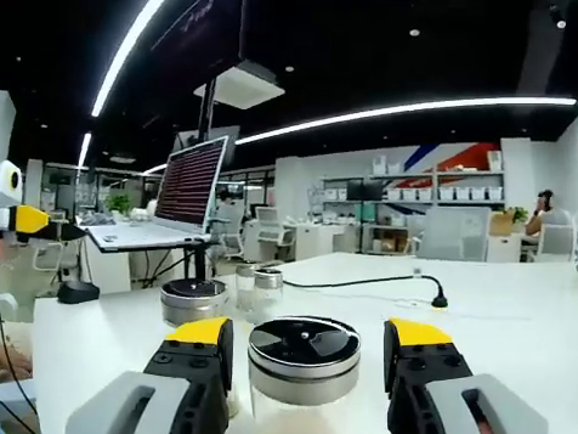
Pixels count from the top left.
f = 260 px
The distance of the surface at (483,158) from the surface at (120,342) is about 5.498 metres.
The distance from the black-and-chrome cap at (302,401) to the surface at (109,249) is 0.462 metres.
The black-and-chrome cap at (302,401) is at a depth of 0.088 metres.
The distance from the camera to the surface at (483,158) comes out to 3.822 metres.
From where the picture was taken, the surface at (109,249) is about 0.396 metres away.
